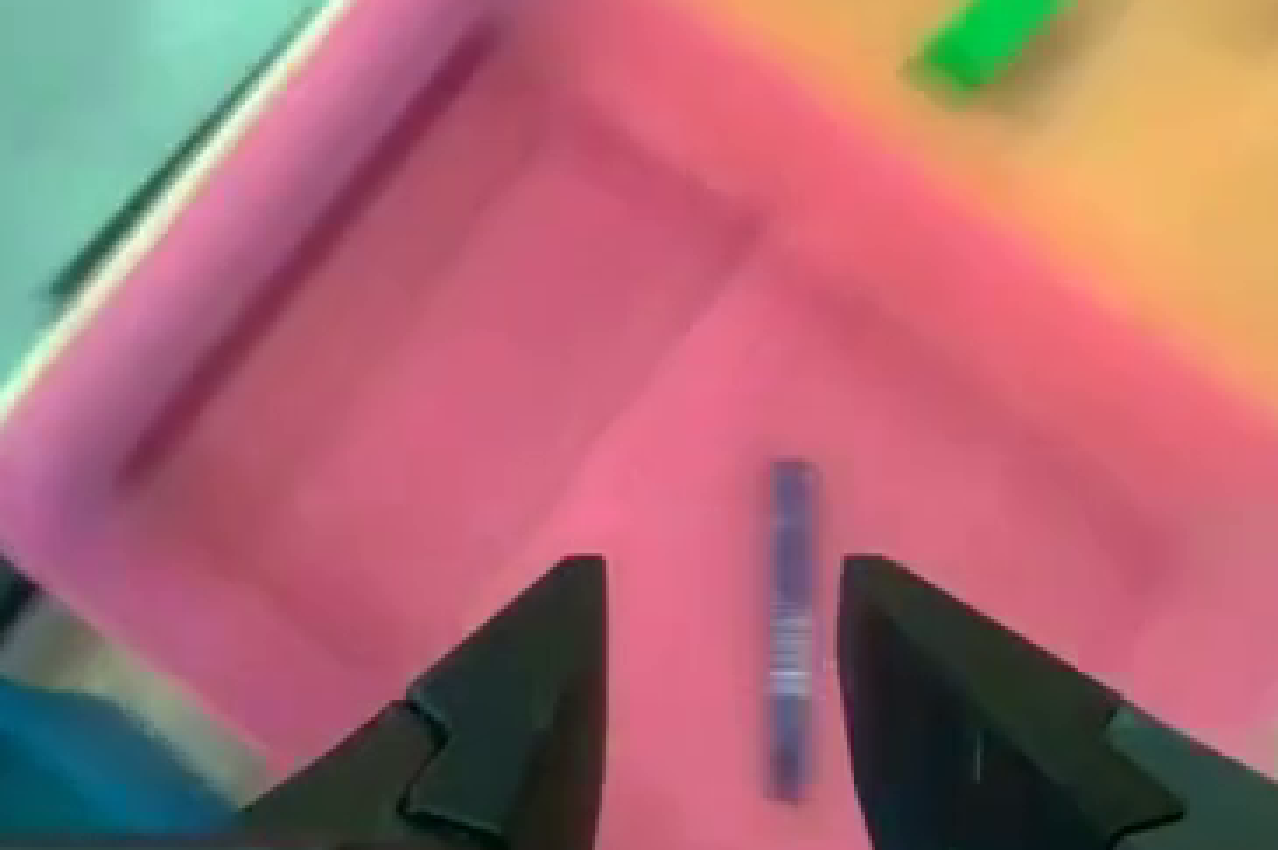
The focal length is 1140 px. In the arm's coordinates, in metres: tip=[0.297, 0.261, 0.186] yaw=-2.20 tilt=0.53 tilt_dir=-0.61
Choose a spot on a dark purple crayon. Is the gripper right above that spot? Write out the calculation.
Dark purple crayon: pixel (789, 666)
Spot straight below the gripper: (688, 620)
Error right in the picture ≈ 0.027 m
Error up in the picture ≈ -0.011 m
Picture right, in the arm's axes = (cos(yaw), sin(yaw)) = (cos(-2.20), sin(-2.20)) = (-0.589, -0.808)
Picture up, in the arm's axes = (-sin(yaw), cos(yaw)) = (0.808, -0.589)
Move = error right · picture right + error up · picture up = 0.027 · (-0.589, -0.808) + (-0.011) · (0.808, -0.589) = (-0.025, -0.015) m
Target = tip + move = (0.297, 0.261) + (-0.025, -0.015) = (0.272, 0.246) m
Length of the move = √((-0.025)² + (-0.015)²) = 0.029 m
Lined up (within 0.02 m)? 0.029 ≥ 0.02, so no
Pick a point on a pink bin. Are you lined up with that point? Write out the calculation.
Pink bin: pixel (211, 372)
Spot straight below the gripper: (688, 620)
Error right in the picture ≈ -0.128 m
Error up in the picture ≈ 0.067 m
Picture right, in the arm's axes = (cos(yaw), sin(yaw)) = (cos(-2.20), sin(-2.20)) = (-0.589, -0.808)
Picture up, in the arm's axes = (-sin(yaw), cos(yaw)) = (0.808, -0.589)
Move = error right · picture right + error up · picture up = -0.128 · (-0.589, -0.808) + 0.067 · (0.808, -0.589) = (0.130, 0.064) m
Target = tip + move = (0.297, 0.261) + (0.130, 0.064) = (0.427, 0.325) m
Length of the move = √(0.130² + 0.064²) = 0.145 m
Lined up (within 0.02 m)? 0.145 ≥ 0.02, so no
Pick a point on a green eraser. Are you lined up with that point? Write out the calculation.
Green eraser: pixel (999, 22)
Spot straight below the gripper: (688, 620)
Error right in the picture ≈ 0.088 m
Error up in the picture ≈ 0.162 m
Picture right, in the arm's axes = (cos(yaw), sin(yaw)) = (cos(-2.20), sin(-2.20)) = (-0.589, -0.808)
Picture up, in the arm's axes = (-sin(yaw), cos(yaw)) = (0.808, -0.589)
Move = error right · picture right + error up · picture up = 0.088 · (-0.589, -0.808) + 0.162 · (0.808, -0.589) = (0.079, -0.167) m
Target = tip + move = (0.297, 0.261) + (0.079, -0.167) = (0.376, 0.094) m
Length of the move = √(0.079² + (-0.167)²) = 0.185 m
Lined up (within 0.02 m)? 0.185 ≥ 0.02, so no
